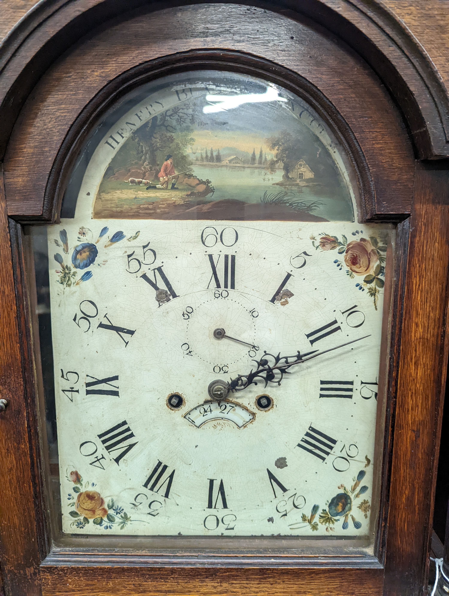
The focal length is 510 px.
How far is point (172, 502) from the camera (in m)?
0.544
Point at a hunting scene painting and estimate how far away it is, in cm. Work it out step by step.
Location: (225, 164)
Edges: (107, 167), (336, 164)
Span in the image = sqrt((336 - 107)**2 + (167 - 164)**2) = 229 px
Real span ~ 22.8 cm
Depth = focal length * real span / span in the image = 510 * 22.8 / 229 = 50.8 cm
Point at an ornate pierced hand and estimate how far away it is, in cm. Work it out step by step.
Location: (276, 367)
Edges: (228, 386), (368, 335)
Span in the image = sqrt((368 - 228)**2 + (386 - 335)**2) = 149 px
Real span ~ 15.6 cm
Depth = focal length * real span / span in the image = 510 * 15.6 / 149 = 53.4 cm
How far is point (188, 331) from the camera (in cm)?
52.4
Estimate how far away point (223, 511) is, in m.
0.544
